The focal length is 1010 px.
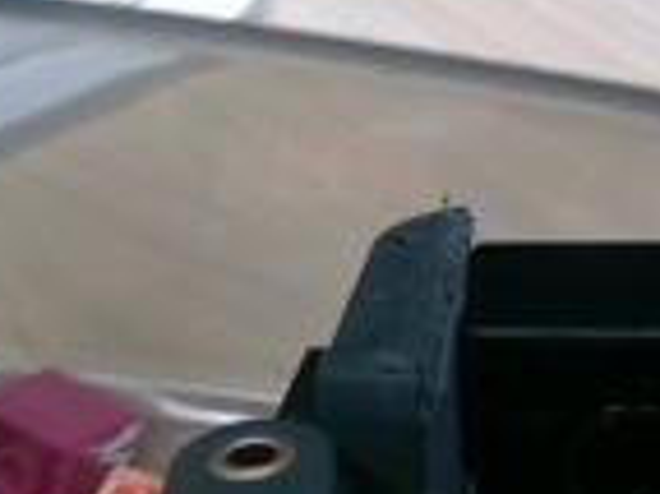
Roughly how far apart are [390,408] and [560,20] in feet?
1.208

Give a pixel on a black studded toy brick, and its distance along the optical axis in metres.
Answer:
(625,482), 0.084 metres

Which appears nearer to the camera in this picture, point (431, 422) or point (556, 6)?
point (431, 422)

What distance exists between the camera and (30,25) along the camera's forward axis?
0.747 ft

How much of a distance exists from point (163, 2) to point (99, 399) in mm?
185

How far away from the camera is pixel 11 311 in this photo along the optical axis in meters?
0.336

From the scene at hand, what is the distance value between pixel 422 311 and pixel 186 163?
29.6cm

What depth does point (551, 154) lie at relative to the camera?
21.7cm

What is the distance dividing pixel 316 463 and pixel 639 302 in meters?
0.032

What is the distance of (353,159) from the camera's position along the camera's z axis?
36.8 cm

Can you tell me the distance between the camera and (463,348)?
0.270ft

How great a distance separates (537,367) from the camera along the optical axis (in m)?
0.082

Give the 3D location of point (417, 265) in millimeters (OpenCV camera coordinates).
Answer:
(8, 2, 90)

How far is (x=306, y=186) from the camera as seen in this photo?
0.361 meters

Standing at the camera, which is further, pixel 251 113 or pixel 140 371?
pixel 251 113

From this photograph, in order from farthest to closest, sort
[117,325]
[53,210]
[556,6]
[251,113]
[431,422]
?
[556,6] > [251,113] > [53,210] > [117,325] > [431,422]

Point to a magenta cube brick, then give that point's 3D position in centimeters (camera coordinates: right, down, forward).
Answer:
[34, 445], at (-7.1, 4.9, 27.1)

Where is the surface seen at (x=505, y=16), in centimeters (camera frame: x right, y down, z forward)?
(7.4, -9.7, 41.5)

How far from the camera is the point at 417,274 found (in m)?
0.089
